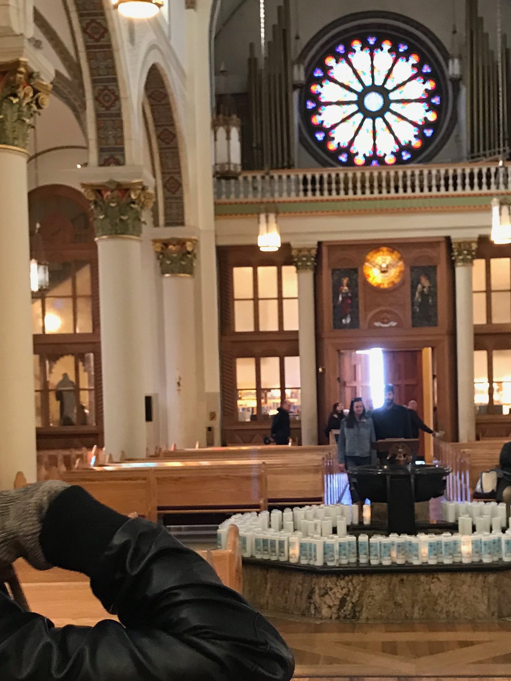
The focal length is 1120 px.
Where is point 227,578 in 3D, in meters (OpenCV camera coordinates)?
(-0.14, 1.16, 5.39)

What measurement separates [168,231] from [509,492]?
1116cm

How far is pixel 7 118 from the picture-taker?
1042 centimetres

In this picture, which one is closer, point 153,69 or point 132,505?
point 132,505

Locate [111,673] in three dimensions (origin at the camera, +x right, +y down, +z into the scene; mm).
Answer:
(-144, 334, 1102)

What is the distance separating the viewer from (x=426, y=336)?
2313cm

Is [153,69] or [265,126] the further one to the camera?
[265,126]

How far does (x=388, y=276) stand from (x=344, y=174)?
2.26 metres

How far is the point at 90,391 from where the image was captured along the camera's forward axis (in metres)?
23.3

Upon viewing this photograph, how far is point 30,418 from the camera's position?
34.0 feet

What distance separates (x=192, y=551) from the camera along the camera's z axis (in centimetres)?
117

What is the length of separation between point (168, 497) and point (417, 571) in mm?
3810

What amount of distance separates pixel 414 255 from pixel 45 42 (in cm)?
871

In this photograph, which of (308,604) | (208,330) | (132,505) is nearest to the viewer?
(308,604)

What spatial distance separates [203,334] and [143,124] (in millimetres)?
5314

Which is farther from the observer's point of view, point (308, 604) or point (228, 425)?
point (228, 425)

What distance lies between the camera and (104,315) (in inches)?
615

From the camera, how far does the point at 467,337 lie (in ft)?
74.1

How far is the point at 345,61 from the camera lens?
25307mm

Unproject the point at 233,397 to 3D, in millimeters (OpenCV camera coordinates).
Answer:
(-446, 1205, 23337)

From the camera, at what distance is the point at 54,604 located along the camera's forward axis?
4.29 m

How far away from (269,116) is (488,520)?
56.5 ft

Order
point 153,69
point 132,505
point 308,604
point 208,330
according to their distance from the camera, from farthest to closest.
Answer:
point 208,330
point 153,69
point 132,505
point 308,604
